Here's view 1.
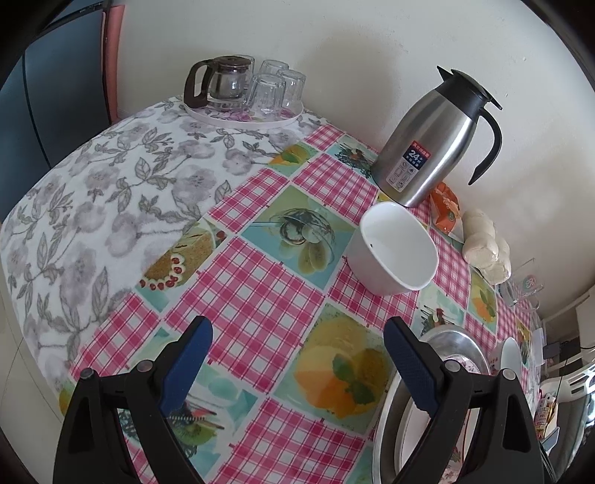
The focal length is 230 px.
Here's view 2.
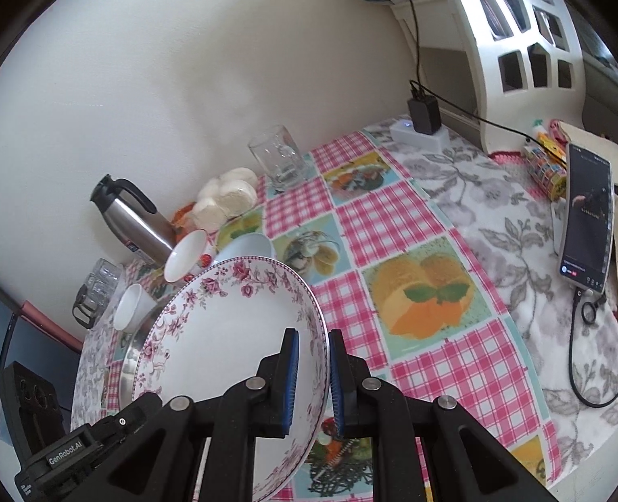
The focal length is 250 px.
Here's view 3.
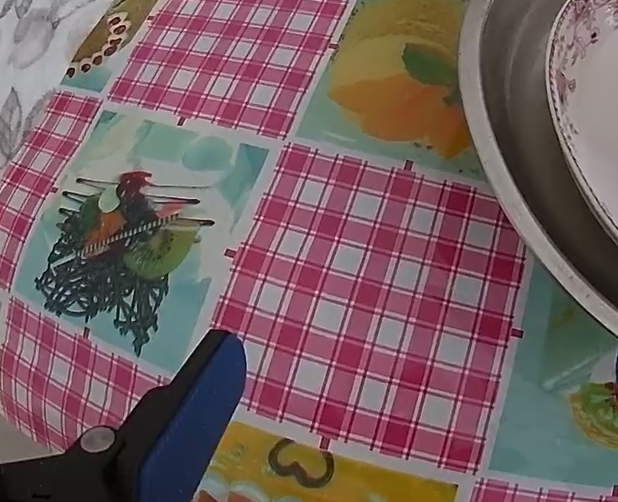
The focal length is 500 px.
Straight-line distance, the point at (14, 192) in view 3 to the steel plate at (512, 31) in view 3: 28.0 centimetres.
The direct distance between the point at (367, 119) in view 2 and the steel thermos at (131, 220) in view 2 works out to 62.7 centimetres.
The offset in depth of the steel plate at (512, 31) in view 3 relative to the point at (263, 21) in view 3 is -10.2 centimetres.
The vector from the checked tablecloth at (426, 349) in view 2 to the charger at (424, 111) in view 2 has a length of 35.8 centimetres.
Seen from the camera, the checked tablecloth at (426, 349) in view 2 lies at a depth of 20.5 centimetres.
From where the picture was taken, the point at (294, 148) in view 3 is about 23.9 centimetres away.
